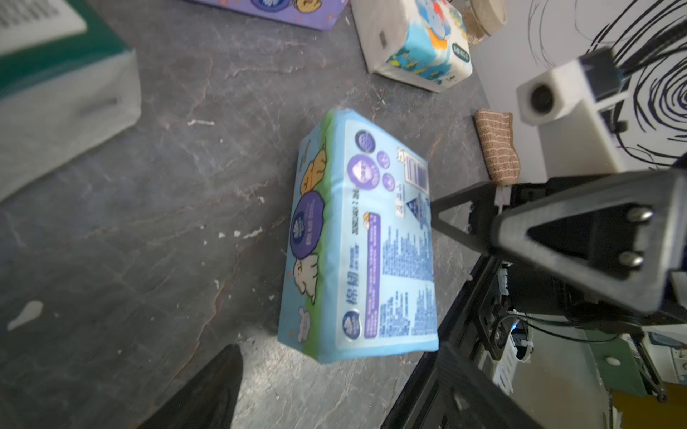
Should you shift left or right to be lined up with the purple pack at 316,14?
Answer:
Left
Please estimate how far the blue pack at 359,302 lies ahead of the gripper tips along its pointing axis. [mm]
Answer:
Approx. 32mm
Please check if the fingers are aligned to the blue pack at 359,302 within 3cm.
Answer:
Yep
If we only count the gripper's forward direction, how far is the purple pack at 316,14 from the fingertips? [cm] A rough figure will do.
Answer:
Approx. 20cm
